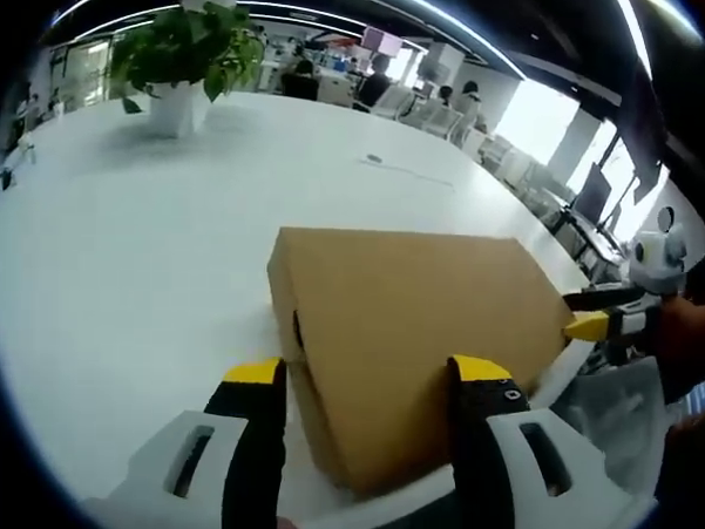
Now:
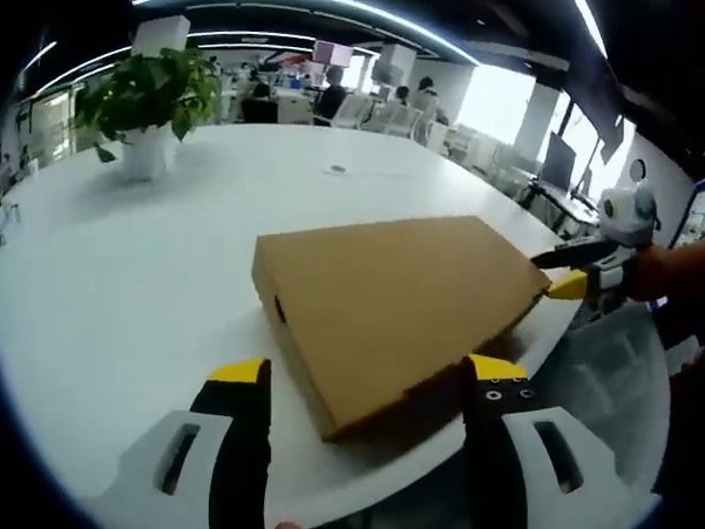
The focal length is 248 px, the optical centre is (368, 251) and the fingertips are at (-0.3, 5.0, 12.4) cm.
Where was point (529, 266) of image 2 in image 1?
[559, 304]
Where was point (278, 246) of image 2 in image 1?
[302, 242]
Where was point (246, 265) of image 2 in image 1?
[263, 257]
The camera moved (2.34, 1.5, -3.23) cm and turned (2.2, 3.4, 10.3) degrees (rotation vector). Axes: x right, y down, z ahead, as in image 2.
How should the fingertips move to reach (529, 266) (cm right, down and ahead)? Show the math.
Same point in image 1: (559, 304)
Lens distortion: too large to triangulate
Estimated depth: about 25.7 cm
Right of the camera: about 19.8 cm
Down from the camera: about 1.9 cm
Offset = (right, down, depth) - fingertips = (19.8, 1.9, 25.7) - (-0.3, 5.0, 12.4) = (20.1, -3.1, 13.3) cm
Between the fingers? no
